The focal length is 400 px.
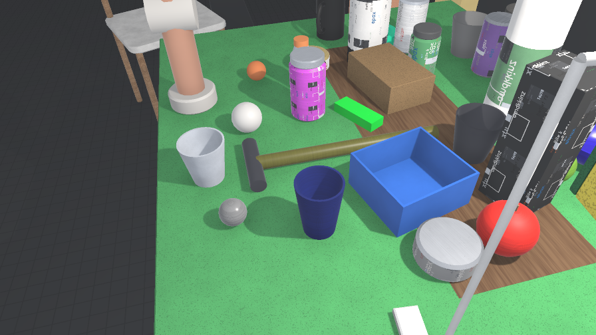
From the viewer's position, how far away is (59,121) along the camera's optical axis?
2063mm

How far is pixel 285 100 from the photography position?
84.0cm

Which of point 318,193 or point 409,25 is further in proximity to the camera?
point 409,25

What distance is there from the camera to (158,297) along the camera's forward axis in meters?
0.51

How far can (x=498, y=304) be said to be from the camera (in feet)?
1.61

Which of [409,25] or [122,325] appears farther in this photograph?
[122,325]

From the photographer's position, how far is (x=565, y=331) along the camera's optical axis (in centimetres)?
46.5

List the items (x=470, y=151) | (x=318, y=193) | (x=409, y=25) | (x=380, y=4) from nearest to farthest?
(x=318, y=193)
(x=470, y=151)
(x=380, y=4)
(x=409, y=25)

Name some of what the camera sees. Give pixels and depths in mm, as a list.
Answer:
- box (528, 125): 514 mm
- ball (233, 212): 569 mm
- can (447, 248): 512 mm
- block (358, 113): 762 mm

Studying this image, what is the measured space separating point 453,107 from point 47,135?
76.40 inches

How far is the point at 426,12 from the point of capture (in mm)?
914

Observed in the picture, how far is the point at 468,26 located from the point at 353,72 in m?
0.28

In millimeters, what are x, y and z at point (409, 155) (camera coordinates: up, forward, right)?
(20, 685, 189)

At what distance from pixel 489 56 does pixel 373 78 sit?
263mm

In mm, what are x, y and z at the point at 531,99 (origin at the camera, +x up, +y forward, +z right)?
(84, 497, 287)

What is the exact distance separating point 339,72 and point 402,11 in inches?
7.77

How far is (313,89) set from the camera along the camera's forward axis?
72.9 cm

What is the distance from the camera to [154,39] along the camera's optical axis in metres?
1.68
